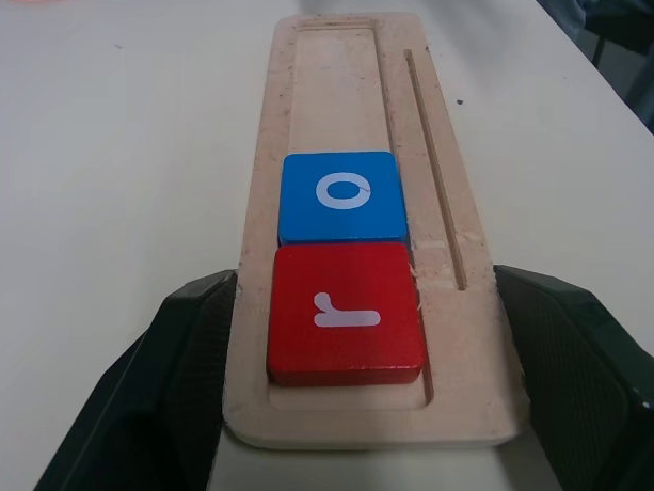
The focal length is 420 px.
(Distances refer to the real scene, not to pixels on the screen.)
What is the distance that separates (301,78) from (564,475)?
14.0 centimetres

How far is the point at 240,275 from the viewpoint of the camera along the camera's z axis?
0.335ft

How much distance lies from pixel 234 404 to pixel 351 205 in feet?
0.18

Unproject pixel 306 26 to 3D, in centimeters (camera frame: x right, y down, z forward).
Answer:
(-0.9, -9.4, 17.8)

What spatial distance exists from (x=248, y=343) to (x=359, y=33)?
0.14m

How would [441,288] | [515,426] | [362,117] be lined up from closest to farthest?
[515,426] → [441,288] → [362,117]

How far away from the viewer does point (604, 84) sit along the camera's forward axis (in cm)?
19.9

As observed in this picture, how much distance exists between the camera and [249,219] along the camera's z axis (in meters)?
0.11

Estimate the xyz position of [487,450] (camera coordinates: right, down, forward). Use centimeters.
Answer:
(3.5, 4.5, 9.2)

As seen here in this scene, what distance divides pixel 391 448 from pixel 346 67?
0.13 metres

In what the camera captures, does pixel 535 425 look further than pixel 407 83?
No

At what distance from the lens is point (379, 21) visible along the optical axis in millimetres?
180

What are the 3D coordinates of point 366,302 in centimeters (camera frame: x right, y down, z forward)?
(0.9, 1.3, 9.4)

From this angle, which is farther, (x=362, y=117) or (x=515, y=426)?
(x=362, y=117)

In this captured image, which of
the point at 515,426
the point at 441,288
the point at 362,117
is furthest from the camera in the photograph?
the point at 362,117

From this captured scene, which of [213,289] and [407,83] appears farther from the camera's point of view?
[407,83]

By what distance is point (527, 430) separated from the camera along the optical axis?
0.09 m

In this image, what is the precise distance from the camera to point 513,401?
0.09 m

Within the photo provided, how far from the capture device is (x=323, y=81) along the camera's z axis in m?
0.15

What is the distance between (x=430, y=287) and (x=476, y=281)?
0.43 inches

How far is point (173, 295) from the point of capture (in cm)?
7.7

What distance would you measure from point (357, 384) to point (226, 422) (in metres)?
0.03

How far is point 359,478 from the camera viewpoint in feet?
0.29
